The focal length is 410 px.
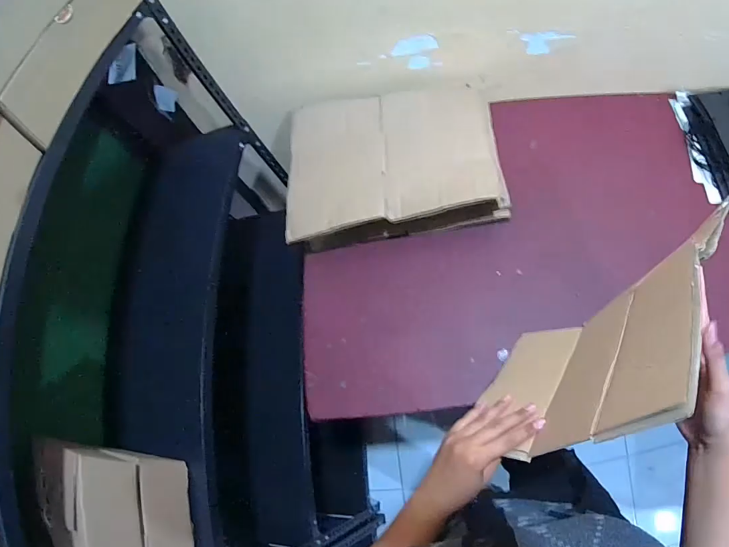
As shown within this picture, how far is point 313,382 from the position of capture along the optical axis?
73.0 centimetres

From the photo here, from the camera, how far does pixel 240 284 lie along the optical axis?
3.418 ft

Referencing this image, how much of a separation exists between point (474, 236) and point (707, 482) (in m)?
0.579

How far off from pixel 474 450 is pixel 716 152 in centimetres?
81.9

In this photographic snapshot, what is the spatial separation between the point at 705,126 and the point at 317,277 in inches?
36.45

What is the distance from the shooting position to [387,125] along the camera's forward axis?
0.793 m

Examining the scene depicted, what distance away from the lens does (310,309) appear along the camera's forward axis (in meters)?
0.788

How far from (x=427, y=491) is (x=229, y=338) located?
27.49 inches

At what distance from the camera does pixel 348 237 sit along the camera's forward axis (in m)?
0.801

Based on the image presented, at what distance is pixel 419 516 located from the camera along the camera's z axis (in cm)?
38.3

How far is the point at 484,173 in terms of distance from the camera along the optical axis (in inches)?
27.47

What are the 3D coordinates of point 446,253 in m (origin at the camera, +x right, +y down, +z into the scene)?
(0.151, -0.038, 0.748)

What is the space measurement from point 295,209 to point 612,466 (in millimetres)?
1217

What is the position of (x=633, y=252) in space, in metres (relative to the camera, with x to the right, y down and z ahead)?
(0.484, -0.043, 0.630)

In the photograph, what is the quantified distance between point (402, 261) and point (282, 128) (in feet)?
1.600

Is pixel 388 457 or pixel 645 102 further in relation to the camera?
pixel 388 457

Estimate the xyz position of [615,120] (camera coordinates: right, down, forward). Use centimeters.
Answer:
(53.3, -35.1, 73.8)

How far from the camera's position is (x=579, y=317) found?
62.9 cm

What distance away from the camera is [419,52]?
0.740 meters
